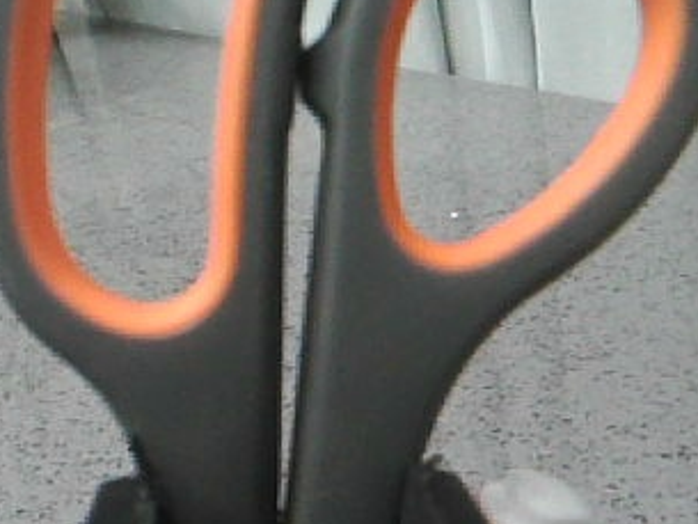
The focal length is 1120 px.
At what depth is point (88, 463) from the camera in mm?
361

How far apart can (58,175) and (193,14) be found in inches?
11.65

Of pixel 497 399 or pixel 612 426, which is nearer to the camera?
pixel 612 426

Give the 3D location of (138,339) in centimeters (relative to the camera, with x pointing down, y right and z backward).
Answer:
(0.7, -1.9, -9.8)

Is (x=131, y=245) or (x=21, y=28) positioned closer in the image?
(x=21, y=28)

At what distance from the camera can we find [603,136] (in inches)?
4.06

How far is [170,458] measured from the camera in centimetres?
10.1

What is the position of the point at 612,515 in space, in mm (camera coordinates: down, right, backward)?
(66, 69, -299)

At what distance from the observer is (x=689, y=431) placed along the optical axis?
32.8 centimetres

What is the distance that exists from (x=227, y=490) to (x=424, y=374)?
0.02 meters

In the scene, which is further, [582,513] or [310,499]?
[582,513]

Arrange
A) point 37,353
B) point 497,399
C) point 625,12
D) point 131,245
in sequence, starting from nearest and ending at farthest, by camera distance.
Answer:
point 497,399
point 37,353
point 131,245
point 625,12

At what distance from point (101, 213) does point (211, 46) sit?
328 millimetres

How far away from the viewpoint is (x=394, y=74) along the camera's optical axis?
0.10 m

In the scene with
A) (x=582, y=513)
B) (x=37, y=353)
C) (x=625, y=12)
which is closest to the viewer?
(x=582, y=513)

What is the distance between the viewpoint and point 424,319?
0.331 ft

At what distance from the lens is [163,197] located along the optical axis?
576mm

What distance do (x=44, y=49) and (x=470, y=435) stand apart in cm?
26.3

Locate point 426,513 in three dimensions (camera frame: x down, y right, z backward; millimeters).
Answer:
(23, 7, -103)

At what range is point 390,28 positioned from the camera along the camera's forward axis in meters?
0.10

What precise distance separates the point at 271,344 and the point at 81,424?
30.0cm

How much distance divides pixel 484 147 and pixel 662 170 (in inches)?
18.51

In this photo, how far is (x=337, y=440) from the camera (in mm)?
102
